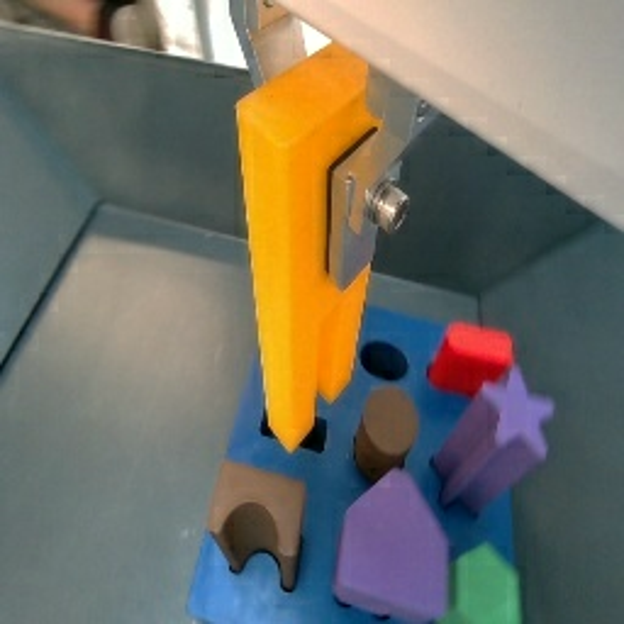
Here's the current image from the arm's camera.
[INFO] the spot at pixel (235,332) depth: 0.421 m
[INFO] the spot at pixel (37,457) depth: 0.357 m
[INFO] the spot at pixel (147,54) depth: 0.386 m
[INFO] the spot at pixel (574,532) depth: 0.286 m
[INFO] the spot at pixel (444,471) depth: 0.303 m
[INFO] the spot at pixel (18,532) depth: 0.329 m
